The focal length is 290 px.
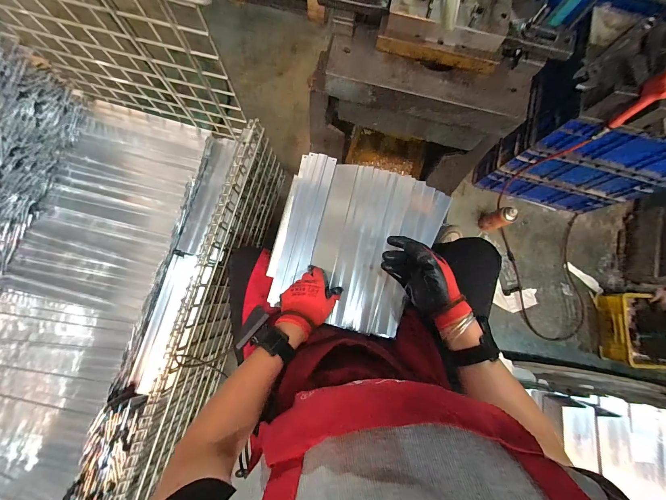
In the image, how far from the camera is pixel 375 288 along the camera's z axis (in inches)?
22.72

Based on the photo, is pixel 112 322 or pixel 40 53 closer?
pixel 40 53

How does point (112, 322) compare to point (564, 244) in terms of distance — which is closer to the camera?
point (112, 322)

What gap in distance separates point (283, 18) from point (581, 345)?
5.985 feet

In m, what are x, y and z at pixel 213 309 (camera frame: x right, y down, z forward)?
(-0.309, 0.153, 0.762)

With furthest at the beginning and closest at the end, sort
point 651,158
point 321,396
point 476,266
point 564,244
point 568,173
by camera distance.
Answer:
point 564,244 → point 568,173 → point 651,158 → point 476,266 → point 321,396

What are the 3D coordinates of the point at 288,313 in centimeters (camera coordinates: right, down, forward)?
(-7.2, 10.1, 47.0)

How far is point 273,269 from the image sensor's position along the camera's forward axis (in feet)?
2.006

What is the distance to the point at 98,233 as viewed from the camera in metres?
0.870

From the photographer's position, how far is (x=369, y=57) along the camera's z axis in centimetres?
52.5

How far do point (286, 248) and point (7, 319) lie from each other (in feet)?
2.404

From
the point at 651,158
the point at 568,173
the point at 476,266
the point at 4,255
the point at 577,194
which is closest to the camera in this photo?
the point at 476,266

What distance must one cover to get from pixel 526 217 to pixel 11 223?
1663 mm

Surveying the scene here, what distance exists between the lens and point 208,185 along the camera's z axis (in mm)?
810

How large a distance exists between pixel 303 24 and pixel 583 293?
63.09 inches

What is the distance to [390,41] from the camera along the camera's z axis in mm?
494

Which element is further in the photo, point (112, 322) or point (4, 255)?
point (112, 322)

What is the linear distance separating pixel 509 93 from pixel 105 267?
44.53 inches

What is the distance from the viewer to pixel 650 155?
82.8 cm

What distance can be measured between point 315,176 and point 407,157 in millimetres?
617

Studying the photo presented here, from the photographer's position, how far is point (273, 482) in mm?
210

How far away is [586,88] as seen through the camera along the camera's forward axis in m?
0.688

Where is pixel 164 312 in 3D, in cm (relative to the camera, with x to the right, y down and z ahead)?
(-42.1, 15.6, 73.6)
